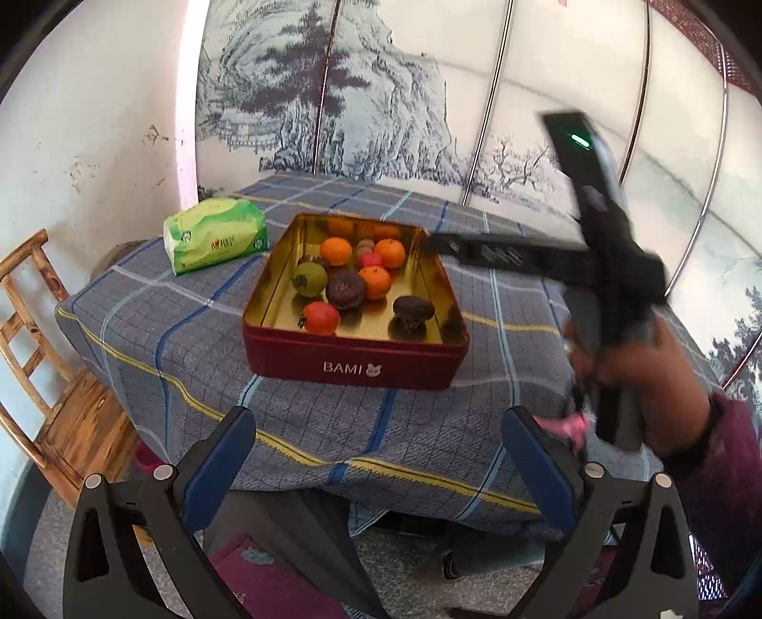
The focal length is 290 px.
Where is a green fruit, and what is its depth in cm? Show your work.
Pixel: (310, 278)
Edge pixels: (303, 296), (315, 262)
Span in pixels = √((315 − 303)² + (296 − 262)²) = 36 px
Actual span ≈ 3.7 cm
Depth = focal length × actual span ÷ span in pixels = 290 × 3.7 ÷ 36 = 29.8 cm
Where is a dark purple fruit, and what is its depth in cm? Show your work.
Pixel: (345, 291)
Edge pixels: (326, 294), (364, 286)
Span in pixels = √((364 − 326)² + (294 − 286)²) = 39 px
Actual span ≈ 3.9 cm
Depth = focal length × actual span ÷ span in pixels = 290 × 3.9 ÷ 39 = 29.0 cm
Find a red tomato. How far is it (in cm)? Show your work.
Pixel: (318, 319)
Edge pixels: (301, 313), (339, 323)
Span in pixels = √((339 − 301)² + (323 − 313)²) = 39 px
Actual span ≈ 3.4 cm
Depth = focal length × actual span ÷ span in pixels = 290 × 3.4 ÷ 39 = 25.3 cm
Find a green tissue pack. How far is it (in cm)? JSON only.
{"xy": [215, 231], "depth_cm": 30.7}
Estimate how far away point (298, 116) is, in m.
0.72
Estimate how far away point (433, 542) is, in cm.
64.1
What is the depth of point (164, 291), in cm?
27.3
